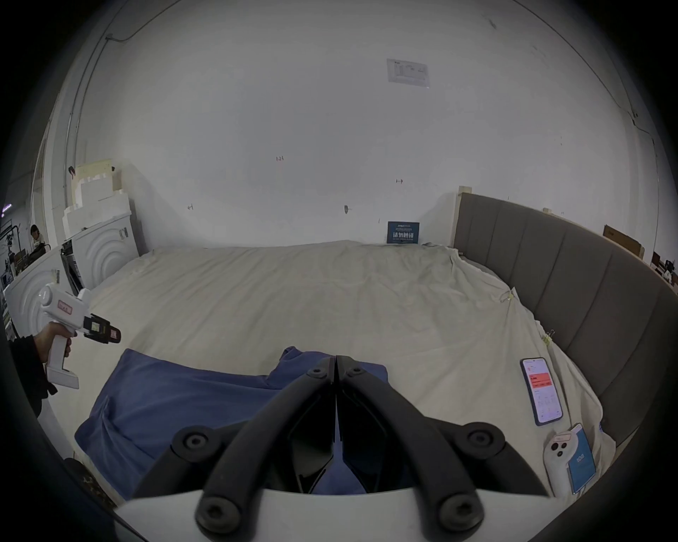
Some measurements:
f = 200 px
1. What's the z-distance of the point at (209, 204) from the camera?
The point at (209, 204) sits about 39.1 in away.
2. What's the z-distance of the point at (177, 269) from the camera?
The point at (177, 269) sits about 29.1 in away.
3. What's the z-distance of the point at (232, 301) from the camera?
The point at (232, 301) sits about 21.1 in away.
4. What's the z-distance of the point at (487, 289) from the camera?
The point at (487, 289) sits about 20.9 in away.
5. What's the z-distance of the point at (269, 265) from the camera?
The point at (269, 265) sits about 30.1 in away.
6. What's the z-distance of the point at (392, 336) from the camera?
The point at (392, 336) sits about 16.3 in away.
